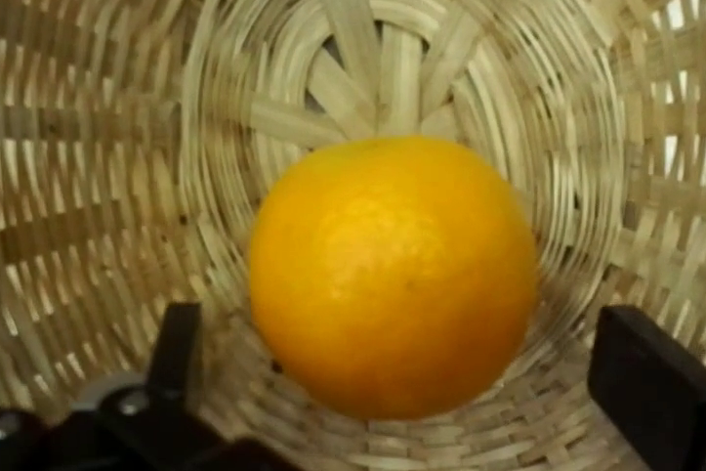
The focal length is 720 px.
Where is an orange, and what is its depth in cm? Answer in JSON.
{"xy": [394, 276], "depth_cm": 11.8}
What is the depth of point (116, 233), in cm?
16.1
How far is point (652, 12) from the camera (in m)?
0.14
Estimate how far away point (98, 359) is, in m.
0.15
